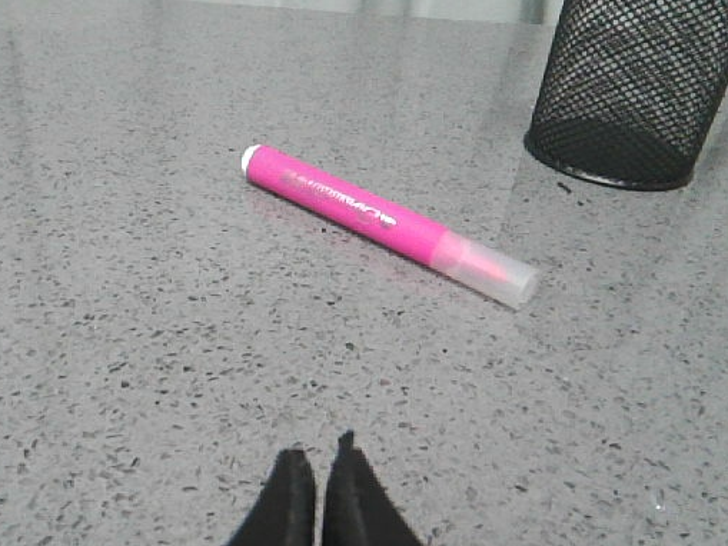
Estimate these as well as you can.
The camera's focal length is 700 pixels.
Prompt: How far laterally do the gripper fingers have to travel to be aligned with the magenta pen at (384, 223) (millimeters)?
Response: 25 millimeters to the right

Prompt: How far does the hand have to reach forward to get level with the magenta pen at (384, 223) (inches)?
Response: 6.2 inches

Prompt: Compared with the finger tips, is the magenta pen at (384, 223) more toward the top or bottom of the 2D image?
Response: top

